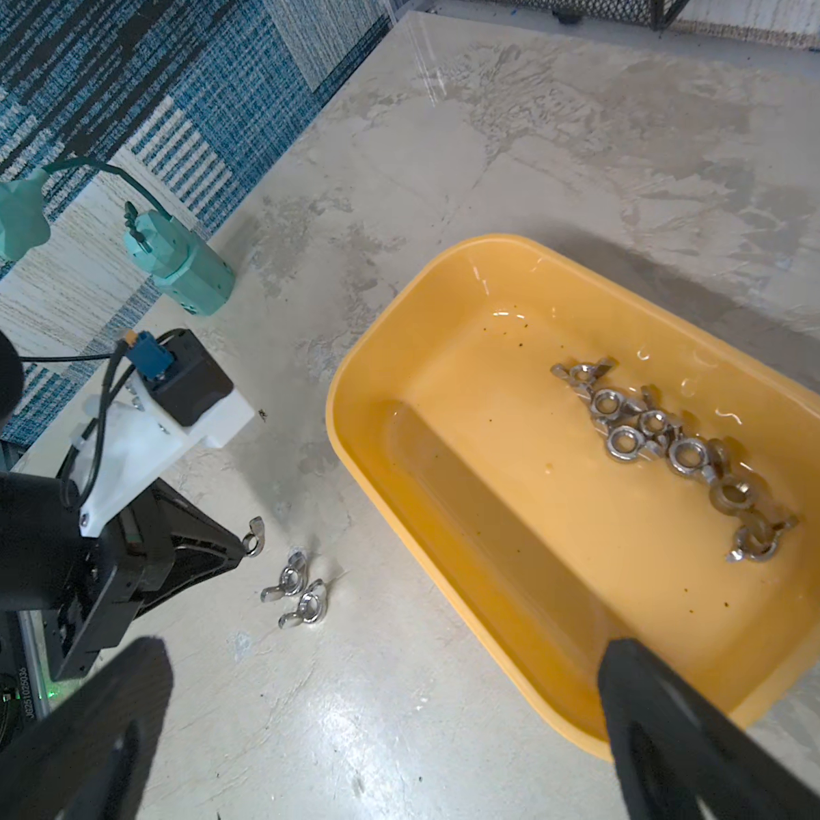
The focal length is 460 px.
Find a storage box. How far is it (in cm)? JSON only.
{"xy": [347, 439], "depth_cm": 29.1}
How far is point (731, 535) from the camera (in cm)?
23.5
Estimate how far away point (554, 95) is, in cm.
40.2
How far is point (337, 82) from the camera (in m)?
0.610
